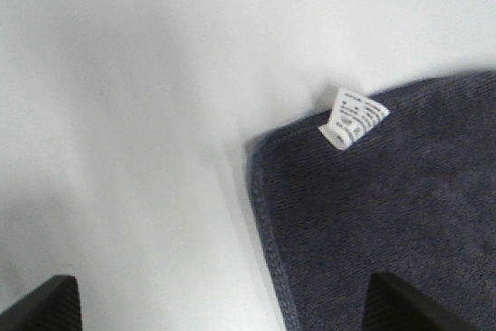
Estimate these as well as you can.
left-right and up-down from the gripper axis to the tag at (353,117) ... 53 mm to the right; 36 mm up
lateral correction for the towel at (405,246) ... right
